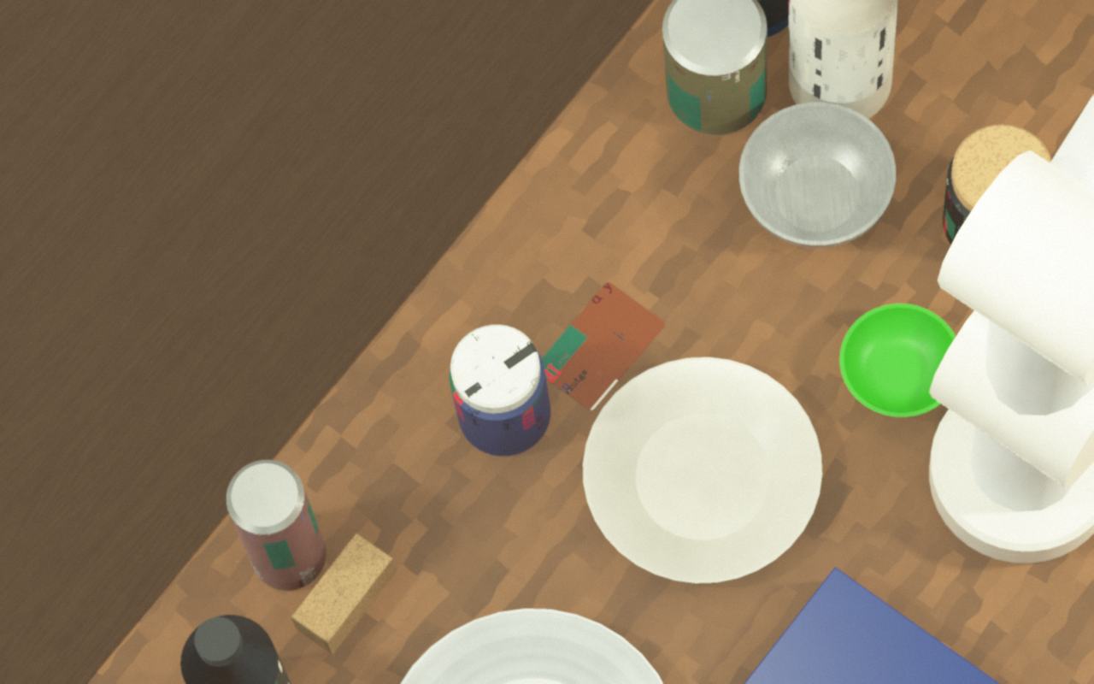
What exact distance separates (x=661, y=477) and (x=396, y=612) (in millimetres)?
210

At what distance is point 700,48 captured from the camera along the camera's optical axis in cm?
253.4

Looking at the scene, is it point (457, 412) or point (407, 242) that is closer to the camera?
point (457, 412)

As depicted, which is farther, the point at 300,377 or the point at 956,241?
the point at 300,377

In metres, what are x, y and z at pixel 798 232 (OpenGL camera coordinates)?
(0.182, 0.079, -2.589)

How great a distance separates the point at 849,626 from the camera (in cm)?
245.6

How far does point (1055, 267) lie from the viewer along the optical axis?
210.3cm

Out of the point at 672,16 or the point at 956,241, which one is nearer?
the point at 956,241

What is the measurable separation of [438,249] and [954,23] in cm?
97.6

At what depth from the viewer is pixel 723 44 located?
8.314ft

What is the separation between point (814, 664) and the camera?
244.7cm

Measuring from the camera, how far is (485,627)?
2.48m

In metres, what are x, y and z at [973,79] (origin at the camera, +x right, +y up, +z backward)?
(0.314, 0.193, -2.634)

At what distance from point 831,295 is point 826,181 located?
8.8 centimetres

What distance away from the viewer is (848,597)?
2.46 m

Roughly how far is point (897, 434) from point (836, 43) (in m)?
0.28

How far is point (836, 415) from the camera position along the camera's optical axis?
2.54 m

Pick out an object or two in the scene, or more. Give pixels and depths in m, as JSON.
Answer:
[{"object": "bottle", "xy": [231, 654], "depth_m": 2.335}, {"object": "box", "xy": [344, 593], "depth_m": 2.485}]
